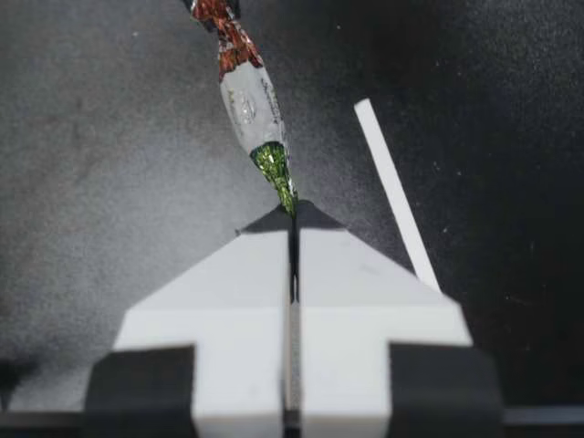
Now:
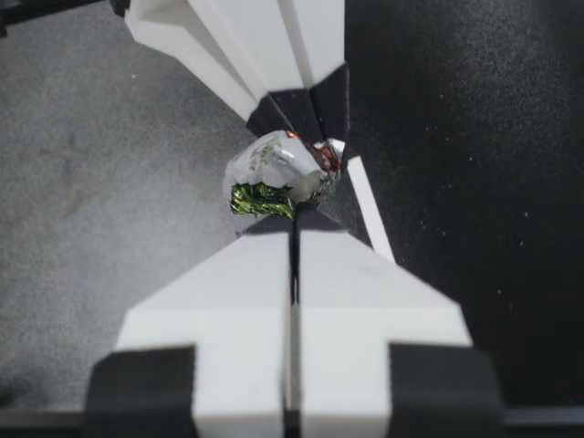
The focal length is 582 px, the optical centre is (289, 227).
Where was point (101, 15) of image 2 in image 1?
out of view
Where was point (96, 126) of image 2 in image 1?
[101, 88]
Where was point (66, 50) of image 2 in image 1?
[67, 14]
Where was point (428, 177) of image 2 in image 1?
[441, 115]
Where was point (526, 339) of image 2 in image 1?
[551, 278]
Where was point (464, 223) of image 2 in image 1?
[481, 160]
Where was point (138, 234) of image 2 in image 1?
[149, 195]
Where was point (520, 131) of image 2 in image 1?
[537, 60]
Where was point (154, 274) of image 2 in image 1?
[167, 233]
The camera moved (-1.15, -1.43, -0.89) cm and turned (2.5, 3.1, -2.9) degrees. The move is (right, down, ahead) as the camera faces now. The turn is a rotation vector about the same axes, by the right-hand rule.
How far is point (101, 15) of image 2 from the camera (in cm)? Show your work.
Match in image 1: out of view, so can't triangulate
Depth by eye ≈ 40.5 cm
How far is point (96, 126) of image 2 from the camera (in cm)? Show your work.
Match in image 1: (101, 88)
Lens distortion: small
With the camera's turn undone = (101, 88) rotated by (-2.5, -3.1, 2.9) degrees = (74, 102)
Parallax in y = 102 - 126 = -24 px
Pixels from centre = 102 - 227 = -125 px
Depth = (focal length * move down - pixels from centre * move ahead) / parallax = (582 * (-1.43) - (-125) * (-0.89)) / (-24) = (-832.26 - 111.25) / (-24) = -943.51 / (-24) = 39.3 cm
